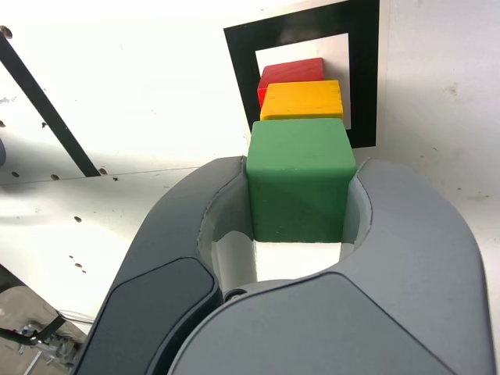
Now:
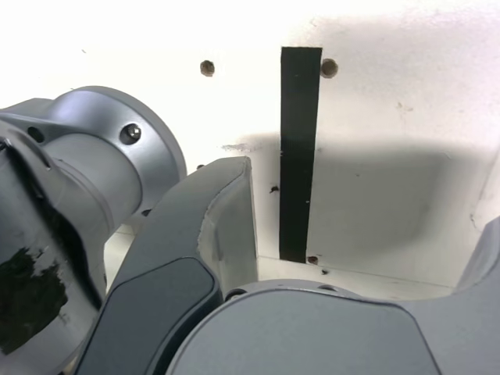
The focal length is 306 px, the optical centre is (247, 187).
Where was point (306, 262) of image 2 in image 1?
[101, 174]
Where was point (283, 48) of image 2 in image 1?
out of view
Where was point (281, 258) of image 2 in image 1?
[86, 176]
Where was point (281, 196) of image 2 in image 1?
[50, 128]
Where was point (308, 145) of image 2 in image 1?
[36, 88]
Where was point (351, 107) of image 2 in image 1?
[37, 54]
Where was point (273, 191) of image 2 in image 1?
[44, 126]
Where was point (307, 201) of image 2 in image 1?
[66, 128]
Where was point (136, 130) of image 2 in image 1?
out of view
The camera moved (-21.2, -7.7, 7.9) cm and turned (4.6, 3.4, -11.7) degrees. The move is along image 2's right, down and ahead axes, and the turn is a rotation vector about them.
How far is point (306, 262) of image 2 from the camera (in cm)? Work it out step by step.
In image 1: (101, 174)
Lens distortion: small
With the camera's turn undone = (101, 174) rotated by (-4.6, -3.4, 11.7) degrees = (82, 166)
Disparity in x = 82 − 306 = -224 px
Pixels from centre = 82 − 247 = -165 px
Depth = (focal length × move right − pixels from centre × move ahead) / disparity = (306 × (-21.2) − (-165) × 7.9) / (-224) = (-6487.2 − (-1303.5)) / (-224) = -5183.7 / (-224) = 23.1 cm
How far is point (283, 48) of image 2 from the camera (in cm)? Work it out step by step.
In image 1: out of view, so can't triangulate
Estimated depth ≈ 15.2 cm
